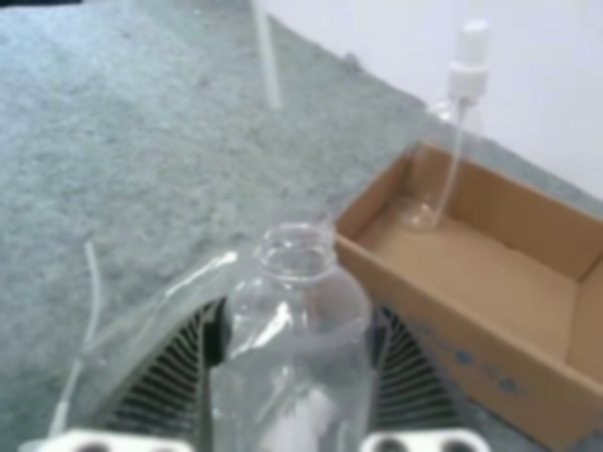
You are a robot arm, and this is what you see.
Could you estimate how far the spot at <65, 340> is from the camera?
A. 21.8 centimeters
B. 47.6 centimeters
A. 21.8 centimeters
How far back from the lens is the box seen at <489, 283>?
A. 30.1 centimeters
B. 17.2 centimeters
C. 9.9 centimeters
A. 30.1 centimeters
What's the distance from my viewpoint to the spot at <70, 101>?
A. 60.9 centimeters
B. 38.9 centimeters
B. 38.9 centimeters
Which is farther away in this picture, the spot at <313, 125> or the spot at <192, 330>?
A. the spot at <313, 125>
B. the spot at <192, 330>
A. the spot at <313, 125>
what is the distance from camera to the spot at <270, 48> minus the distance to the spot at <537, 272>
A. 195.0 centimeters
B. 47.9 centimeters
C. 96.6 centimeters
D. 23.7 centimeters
D. 23.7 centimeters
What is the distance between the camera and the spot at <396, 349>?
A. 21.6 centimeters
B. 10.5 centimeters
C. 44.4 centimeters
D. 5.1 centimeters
B. 10.5 centimeters
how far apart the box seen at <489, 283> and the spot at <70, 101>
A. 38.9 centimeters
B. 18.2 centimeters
A. 38.9 centimeters
